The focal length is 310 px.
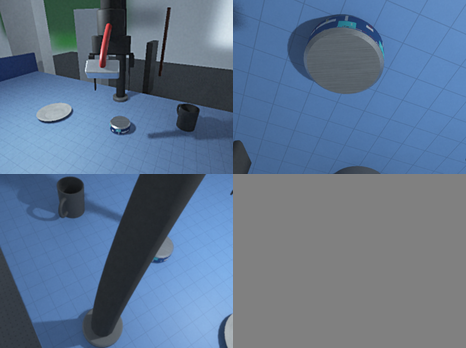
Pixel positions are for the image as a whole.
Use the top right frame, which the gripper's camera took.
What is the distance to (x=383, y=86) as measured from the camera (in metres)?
0.38

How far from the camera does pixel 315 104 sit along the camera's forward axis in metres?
0.41

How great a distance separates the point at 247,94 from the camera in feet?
1.34

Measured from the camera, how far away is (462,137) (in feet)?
1.40

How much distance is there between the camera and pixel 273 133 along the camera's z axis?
1.477ft

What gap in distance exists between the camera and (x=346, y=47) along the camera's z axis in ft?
1.01

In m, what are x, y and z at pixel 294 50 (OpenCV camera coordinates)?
(-0.063, -0.042, 0.359)

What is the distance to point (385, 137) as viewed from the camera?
0.44 m

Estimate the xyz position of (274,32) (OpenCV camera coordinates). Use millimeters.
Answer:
(-83, -60, 346)

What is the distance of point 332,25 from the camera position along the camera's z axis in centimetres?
30.6

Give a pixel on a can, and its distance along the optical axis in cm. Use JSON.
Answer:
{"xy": [344, 55], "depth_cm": 31.5}
